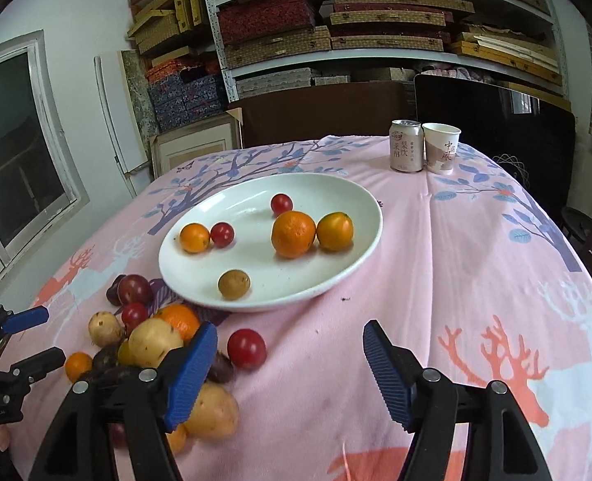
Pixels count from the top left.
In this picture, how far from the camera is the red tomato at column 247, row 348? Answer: 165 millimetres
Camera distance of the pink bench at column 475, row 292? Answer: 183 millimetres
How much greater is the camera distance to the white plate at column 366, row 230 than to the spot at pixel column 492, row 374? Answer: 134 millimetres
